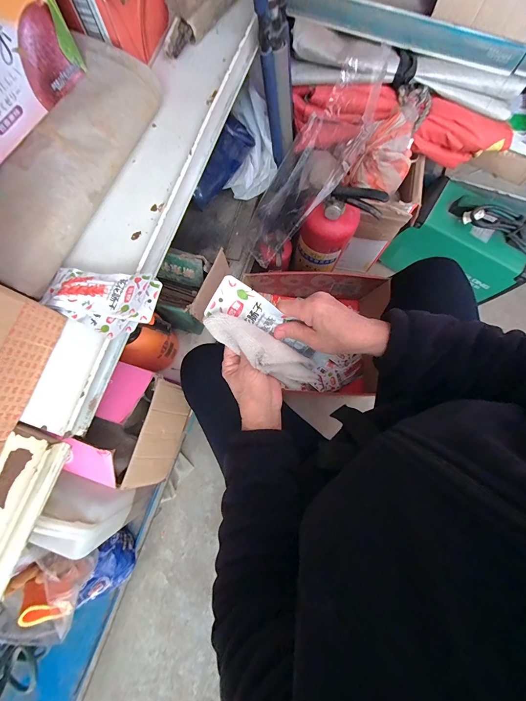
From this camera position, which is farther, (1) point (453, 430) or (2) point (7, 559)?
(2) point (7, 559)

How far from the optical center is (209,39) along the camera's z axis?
0.549 metres

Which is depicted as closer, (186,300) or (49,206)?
(49,206)

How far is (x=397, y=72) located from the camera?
2.147 ft

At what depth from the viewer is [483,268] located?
815 mm

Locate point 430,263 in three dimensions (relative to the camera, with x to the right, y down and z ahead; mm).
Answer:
(335, -174, 593)

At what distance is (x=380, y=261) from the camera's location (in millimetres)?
1029

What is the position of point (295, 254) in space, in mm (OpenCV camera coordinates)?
(89, -266, 828)

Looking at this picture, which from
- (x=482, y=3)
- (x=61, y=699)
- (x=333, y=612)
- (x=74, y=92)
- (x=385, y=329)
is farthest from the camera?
(x=61, y=699)

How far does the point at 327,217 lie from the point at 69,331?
53.3 centimetres

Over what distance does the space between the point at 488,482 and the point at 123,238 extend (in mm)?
518

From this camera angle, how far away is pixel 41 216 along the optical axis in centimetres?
39.4

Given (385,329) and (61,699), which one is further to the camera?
(61,699)

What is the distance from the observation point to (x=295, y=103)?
706 millimetres

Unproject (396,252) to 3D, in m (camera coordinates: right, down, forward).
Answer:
(0.431, -0.316, 0.958)

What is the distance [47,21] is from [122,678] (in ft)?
4.468

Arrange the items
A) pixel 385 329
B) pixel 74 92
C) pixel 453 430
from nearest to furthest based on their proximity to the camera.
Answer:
pixel 453 430, pixel 385 329, pixel 74 92

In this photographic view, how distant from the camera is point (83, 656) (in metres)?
0.673

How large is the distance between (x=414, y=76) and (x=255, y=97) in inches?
14.02

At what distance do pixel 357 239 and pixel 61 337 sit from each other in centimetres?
77.8

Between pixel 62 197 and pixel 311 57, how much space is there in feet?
2.036

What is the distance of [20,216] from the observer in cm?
38.7

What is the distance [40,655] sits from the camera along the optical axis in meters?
0.631
